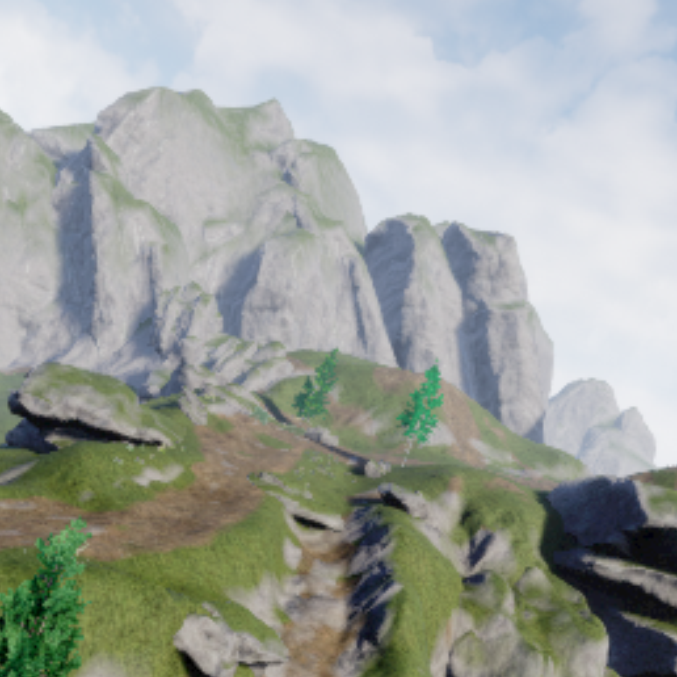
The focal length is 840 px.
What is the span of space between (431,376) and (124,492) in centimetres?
3512

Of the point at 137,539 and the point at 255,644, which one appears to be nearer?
the point at 255,644

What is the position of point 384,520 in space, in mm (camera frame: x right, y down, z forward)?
(3249, 13997, 61665)

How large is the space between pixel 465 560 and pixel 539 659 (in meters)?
11.9

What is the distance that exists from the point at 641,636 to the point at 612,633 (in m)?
3.21

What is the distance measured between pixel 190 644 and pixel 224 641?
1.62 meters

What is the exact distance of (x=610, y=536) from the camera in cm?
6653

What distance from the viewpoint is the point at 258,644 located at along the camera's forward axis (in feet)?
127

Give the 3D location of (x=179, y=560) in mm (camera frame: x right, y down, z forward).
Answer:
(-8879, 12565, 44668)

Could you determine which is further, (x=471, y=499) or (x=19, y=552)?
(x=471, y=499)

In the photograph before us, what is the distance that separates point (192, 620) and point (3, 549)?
10.2 m

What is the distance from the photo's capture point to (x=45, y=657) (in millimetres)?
11486

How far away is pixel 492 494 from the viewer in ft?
239

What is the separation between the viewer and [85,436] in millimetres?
64758

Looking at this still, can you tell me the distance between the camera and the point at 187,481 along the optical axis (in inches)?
2321

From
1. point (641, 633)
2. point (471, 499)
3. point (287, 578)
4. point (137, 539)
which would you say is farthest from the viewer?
point (471, 499)

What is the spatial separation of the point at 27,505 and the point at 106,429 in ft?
53.2

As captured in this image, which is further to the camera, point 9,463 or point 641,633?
point 641,633

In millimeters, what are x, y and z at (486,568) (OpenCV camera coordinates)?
(11433, 18493, 65353)

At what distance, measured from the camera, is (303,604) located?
165 ft

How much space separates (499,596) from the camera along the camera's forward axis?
59792mm

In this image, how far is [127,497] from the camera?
51.8m

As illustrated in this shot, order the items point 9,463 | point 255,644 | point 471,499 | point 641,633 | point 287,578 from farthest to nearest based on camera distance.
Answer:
point 471,499, point 641,633, point 9,463, point 287,578, point 255,644
